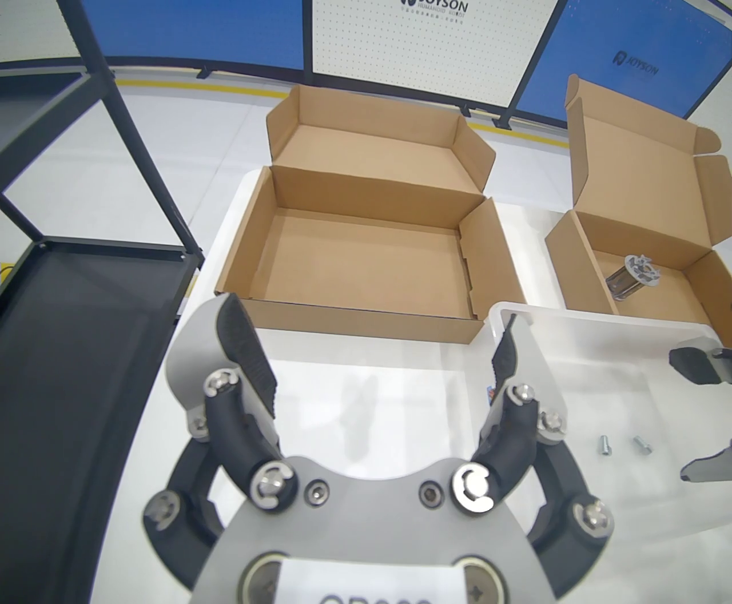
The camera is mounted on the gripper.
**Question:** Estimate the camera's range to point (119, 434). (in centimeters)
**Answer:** ~38.8cm.

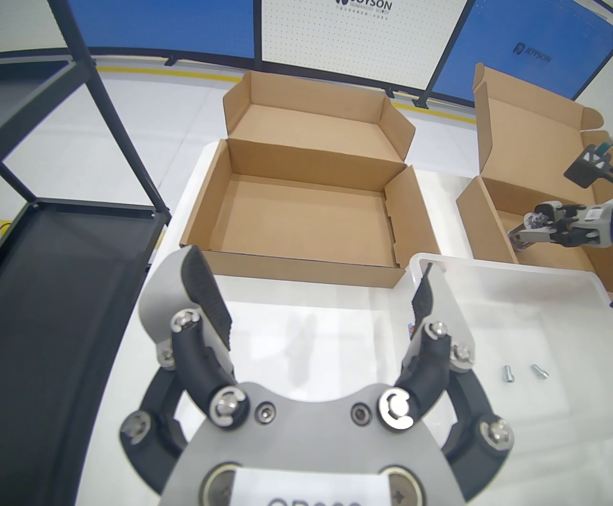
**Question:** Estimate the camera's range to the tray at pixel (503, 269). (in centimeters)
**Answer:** ~27.3cm.

